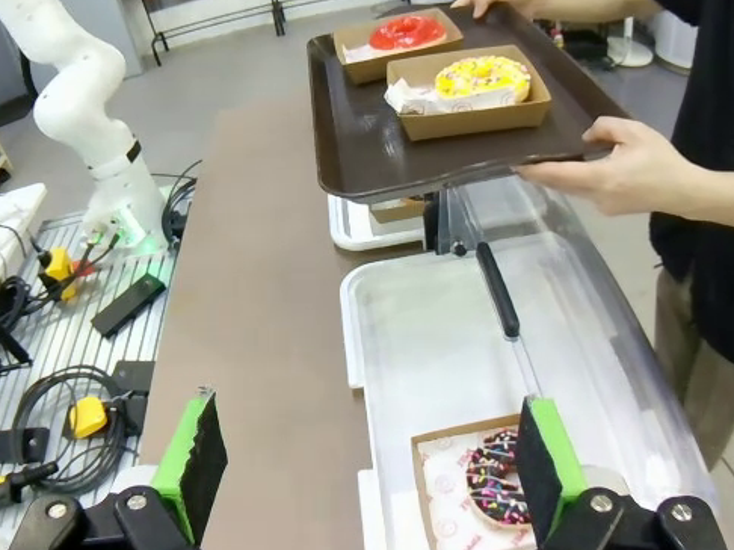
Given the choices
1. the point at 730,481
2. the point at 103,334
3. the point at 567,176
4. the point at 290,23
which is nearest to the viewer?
the point at 567,176

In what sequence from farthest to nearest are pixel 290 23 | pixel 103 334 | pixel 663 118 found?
pixel 290 23 > pixel 663 118 > pixel 103 334

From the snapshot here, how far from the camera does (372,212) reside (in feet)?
2.527

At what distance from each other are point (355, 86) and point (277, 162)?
37.7 centimetres

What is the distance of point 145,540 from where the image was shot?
3.50 inches

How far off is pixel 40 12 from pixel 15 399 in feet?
2.271

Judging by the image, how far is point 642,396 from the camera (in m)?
0.499

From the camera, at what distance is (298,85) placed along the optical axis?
123.27 inches

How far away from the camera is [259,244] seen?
798 millimetres

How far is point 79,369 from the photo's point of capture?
0.823 meters

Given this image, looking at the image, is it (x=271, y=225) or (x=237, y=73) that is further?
(x=237, y=73)

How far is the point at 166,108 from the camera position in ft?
10.652

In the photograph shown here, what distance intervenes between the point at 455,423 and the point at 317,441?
0.144 m

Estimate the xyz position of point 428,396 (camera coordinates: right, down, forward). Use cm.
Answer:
(6.5, 12.8, 56.7)

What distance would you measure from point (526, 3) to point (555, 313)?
1.383 ft

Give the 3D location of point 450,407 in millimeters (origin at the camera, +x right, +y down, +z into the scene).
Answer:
(88, 137, 555)

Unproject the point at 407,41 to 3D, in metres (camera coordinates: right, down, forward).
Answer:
(0.048, -0.268, 0.590)

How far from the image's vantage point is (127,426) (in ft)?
2.459

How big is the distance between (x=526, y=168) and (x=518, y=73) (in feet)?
0.395

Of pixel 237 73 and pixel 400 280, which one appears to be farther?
pixel 237 73

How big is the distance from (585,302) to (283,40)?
12.220 ft

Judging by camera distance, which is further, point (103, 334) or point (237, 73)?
point (237, 73)

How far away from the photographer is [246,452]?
556mm
